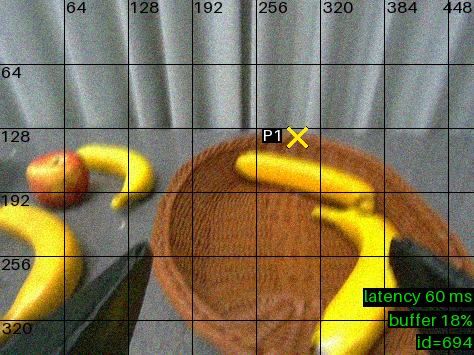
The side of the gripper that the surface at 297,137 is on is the right.
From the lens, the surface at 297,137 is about 43 centimetres away.
